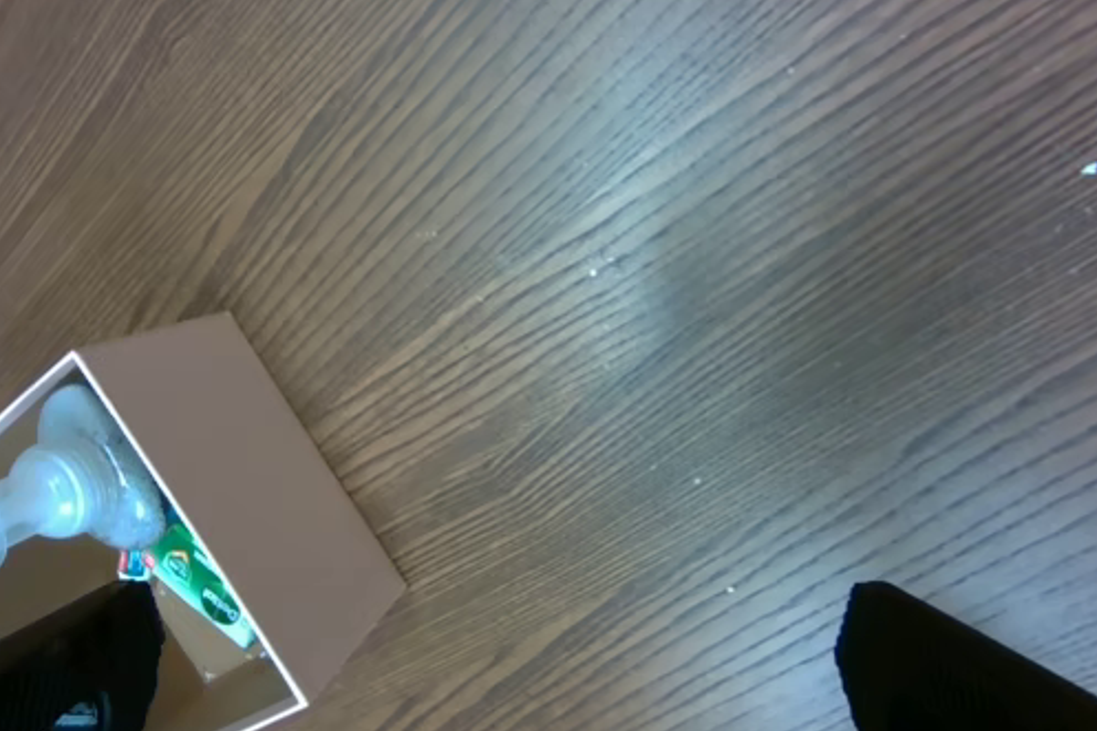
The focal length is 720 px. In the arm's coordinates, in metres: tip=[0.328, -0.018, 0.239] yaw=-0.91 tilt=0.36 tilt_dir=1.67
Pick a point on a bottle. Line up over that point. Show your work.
Bottle: at (80, 489)
Spot straight below the gripper: (656, 312)
Offset right in the picture ≈ -0.224 m
Offset up in the picture ≈ -0.069 m
Picture right, in the arm's axes = (cos(yaw), sin(yaw)) = (cos(-0.91), sin(-0.91)) = (0.614, -0.790)
Picture up, in the arm's axes = (-sin(yaw), cos(yaw)) = (0.790, 0.614)
Move = offset right × picture right + offset up × picture up = -0.224 × (0.614, -0.790) + (-0.069) × (0.790, 0.614) = (-0.192, 0.135) m
Goal = tip + move = (0.328, -0.018) + (-0.192, 0.135) = (0.136, 0.117) m
Distance to move = √((-0.192)² + 0.135²) = 0.235 m
Lined up before moving (within 0.02 m)? 0.235 ≥ 0.02, so no
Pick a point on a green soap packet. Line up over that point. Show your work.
Green soap packet: at (182, 566)
Spot straight below the gripper: (656, 312)
Offset right in the picture ≈ -0.260 m
Offset up in the picture ≈ -0.160 m
Picture right, in the arm's axes = (cos(yaw), sin(yaw)) = (cos(-0.91), sin(-0.91)) = (0.614, -0.790)
Picture up, in the arm's axes = (-sin(yaw), cos(yaw)) = (0.790, 0.614)
Move = offset right × picture right + offset up × picture up = -0.260 × (0.614, -0.790) + (-0.160) × (0.790, 0.614) = (-0.286, 0.107) m
Goal = tip + move = (0.328, -0.018) + (-0.286, 0.107) = (0.042, 0.089) m
Distance to move = √((-0.286)² + 0.107²) = 0.305 m
Lined up before moving (within 0.02 m)? 0.305 ≥ 0.02, so no
